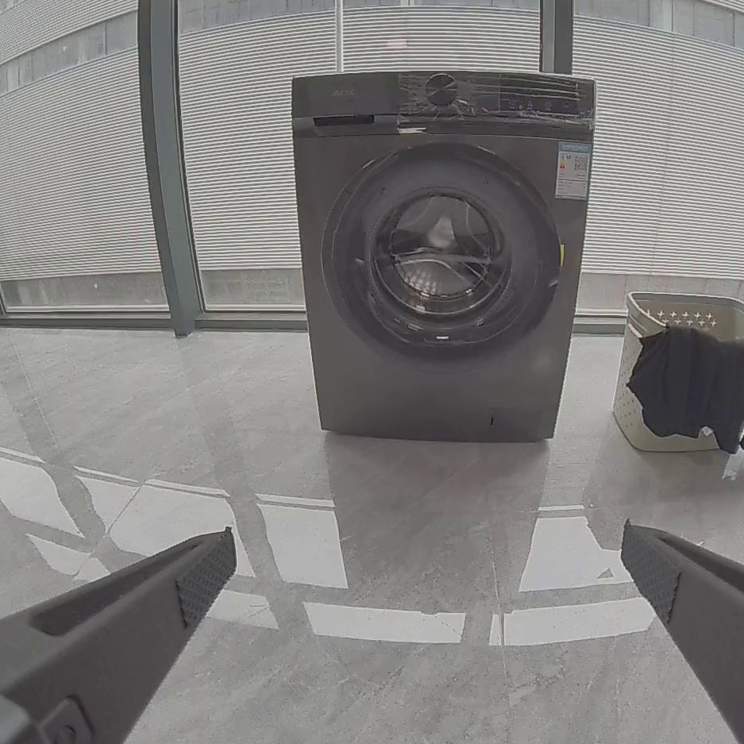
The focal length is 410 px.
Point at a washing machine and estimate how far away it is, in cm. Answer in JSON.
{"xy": [444, 186], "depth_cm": 77.6}
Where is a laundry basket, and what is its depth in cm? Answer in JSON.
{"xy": [714, 314], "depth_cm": 102.0}
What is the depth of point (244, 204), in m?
1.556
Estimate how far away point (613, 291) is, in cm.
164.8
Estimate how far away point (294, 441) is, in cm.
101.8
